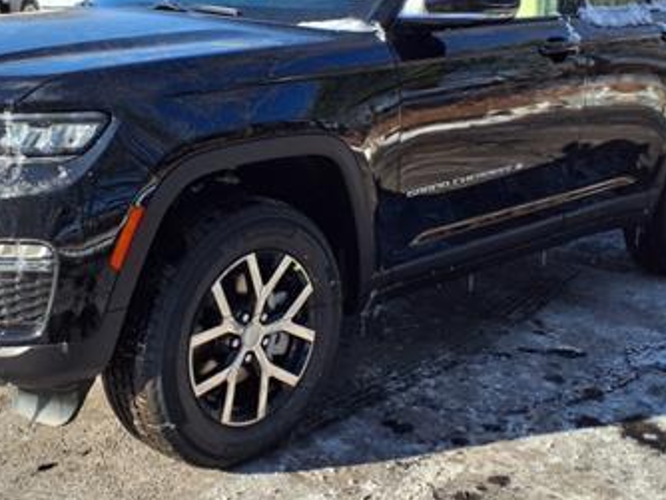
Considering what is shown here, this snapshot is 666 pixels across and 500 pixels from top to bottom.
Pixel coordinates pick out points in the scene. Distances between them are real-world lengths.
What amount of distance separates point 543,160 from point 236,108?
64.4 inches

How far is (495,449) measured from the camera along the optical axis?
3.31 meters

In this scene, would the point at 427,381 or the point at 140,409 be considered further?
the point at 427,381

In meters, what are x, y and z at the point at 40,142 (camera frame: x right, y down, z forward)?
(-0.73, -0.27, 2.43)

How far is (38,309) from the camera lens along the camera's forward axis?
248cm

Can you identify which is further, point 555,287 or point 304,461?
point 555,287

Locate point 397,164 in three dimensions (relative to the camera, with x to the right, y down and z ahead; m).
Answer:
(0.21, -0.28, 3.28)

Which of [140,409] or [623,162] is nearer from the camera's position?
[140,409]

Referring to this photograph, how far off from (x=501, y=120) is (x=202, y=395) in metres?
1.57

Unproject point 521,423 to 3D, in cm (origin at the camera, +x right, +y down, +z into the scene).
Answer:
(65, 59, 349)

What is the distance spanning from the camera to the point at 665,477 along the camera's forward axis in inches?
125

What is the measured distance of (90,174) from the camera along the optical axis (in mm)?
2444

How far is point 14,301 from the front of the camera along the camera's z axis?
247cm

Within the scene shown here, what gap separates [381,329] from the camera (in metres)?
4.30

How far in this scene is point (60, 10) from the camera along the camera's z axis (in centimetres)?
367

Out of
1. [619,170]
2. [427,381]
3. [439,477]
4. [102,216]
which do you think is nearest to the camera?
[102,216]

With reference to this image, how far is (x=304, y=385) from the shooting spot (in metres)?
3.19

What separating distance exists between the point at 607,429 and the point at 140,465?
5.19 feet

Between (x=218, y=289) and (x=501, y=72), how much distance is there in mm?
1462

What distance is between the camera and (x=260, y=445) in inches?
122

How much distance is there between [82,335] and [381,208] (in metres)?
1.15

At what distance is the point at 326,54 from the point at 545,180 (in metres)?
1.34

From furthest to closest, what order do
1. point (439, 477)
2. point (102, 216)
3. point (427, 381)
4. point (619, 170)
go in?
1. point (619, 170)
2. point (427, 381)
3. point (439, 477)
4. point (102, 216)
